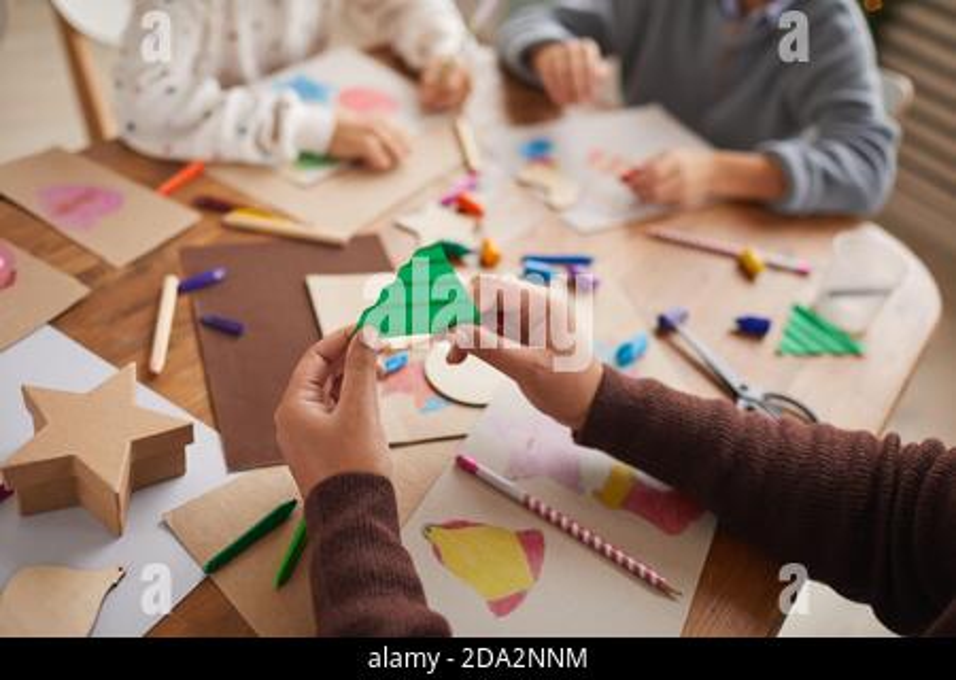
Compared with the scissors, is the colored pencil seen at <568, 525> farther from the camera?
a. Yes b. No
b.
Depth reading at the green paper shape seen at <421, 298>?
a. 427 mm b. 883 mm
b.
What's the camera's distance to the point at <653, 230>?
a. 847 mm b. 1189 mm
b.
is the yellow paper shape seen at <485, 559> nearer to camera compared to the point at <400, 241>
a. No b. Yes
b.
depth of the maroon knit sleeve seen at <364, 564>
a. 2608 mm b. 814 mm c. 1457 mm
b.
Which sits in front relative to the camera, the point at <54, 256> or the point at <317, 383>?
a. the point at <54, 256> b. the point at <317, 383>
b.
